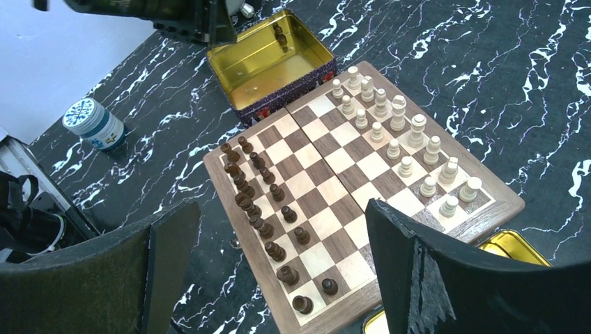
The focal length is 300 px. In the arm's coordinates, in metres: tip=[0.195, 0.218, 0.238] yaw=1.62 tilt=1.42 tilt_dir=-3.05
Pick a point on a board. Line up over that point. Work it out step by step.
Board: at (325, 160)
Where the gripper would land: (338, 281)
Offset right in the image ≈ -0.004 m
Offset up in the image ≈ 0.149 m
Image right, in the arm's axes = (cos(yaw), sin(yaw)) = (cos(1.62), sin(1.62)) = (-0.049, 0.999)
Image up, in the arm's axes = (-sin(yaw), cos(yaw)) = (-0.999, -0.049)
Move = offset right * image right + offset up * image up = -0.004 * (-0.049, 0.999) + 0.149 * (-0.999, -0.049) = (-0.149, -0.011) m
New position = tip + move = (0.195, 0.218) + (-0.149, -0.011) = (0.046, 0.207) m
Distance to move = sqrt((-0.149)^2 + (-0.011)^2) = 0.149 m
Lined up before moving (within 0.02 m)? 0.149 >= 0.02, so no
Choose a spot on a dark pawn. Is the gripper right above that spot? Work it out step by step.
Dark pawn: at (329, 283)
Where the gripper would land: (338, 281)
Offset right in the image ≈ -0.006 m
Offset up in the image ≈ -0.006 m
Image right, in the arm's axes = (cos(yaw), sin(yaw)) = (cos(1.62), sin(1.62)) = (-0.049, 0.999)
Image up, in the arm's axes = (-sin(yaw), cos(yaw)) = (-0.999, -0.049)
Move = offset right * image right + offset up * image up = -0.006 * (-0.049, 0.999) + (-0.006) * (-0.999, -0.049) = (0.006, -0.006) m
New position = tip + move = (0.195, 0.218) + (0.006, -0.006) = (0.201, 0.212) m
Distance to move = sqrt(0.006^2 + (-0.006)^2) = 0.008 m
Lined up (within 0.02 m)? 0.008 < 0.02, so yes
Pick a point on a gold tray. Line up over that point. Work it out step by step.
Gold tray: at (259, 64)
Where the gripper would land: (338, 281)
Offset right in the image ≈ -0.109 m
Offset up in the image ≈ 0.380 m
Image right, in the arm's axes = (cos(yaw), sin(yaw)) = (cos(1.62), sin(1.62)) = (-0.049, 0.999)
Image up, in the arm's axes = (-sin(yaw), cos(yaw)) = (-0.999, -0.049)
Move = offset right * image right + offset up * image up = -0.109 * (-0.049, 0.999) + 0.380 * (-0.999, -0.049) = (-0.374, -0.128) m
New position = tip + move = (0.195, 0.218) + (-0.374, -0.128) = (-0.179, 0.090) m
Distance to move = sqrt((-0.374)^2 + (-0.128)^2) = 0.395 m
Lined up before moving (within 0.02 m)? 0.395 >= 0.02, so no
